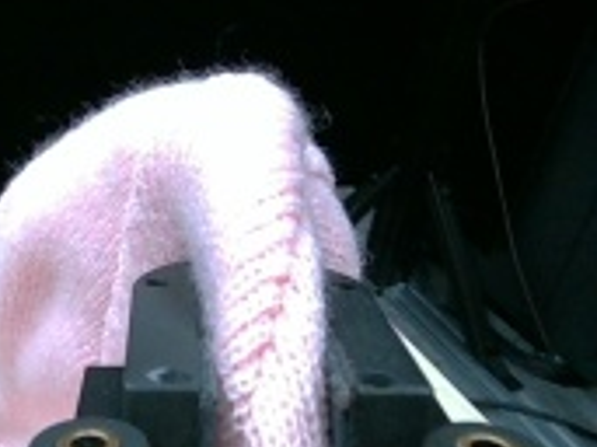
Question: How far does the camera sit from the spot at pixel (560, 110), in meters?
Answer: 1.432

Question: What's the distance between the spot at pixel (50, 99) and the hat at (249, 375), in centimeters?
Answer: 107.8

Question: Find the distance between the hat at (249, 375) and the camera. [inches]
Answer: 3.2

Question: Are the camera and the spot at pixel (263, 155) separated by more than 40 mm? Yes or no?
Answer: Yes.

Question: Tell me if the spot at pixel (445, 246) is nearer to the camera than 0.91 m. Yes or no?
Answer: No.

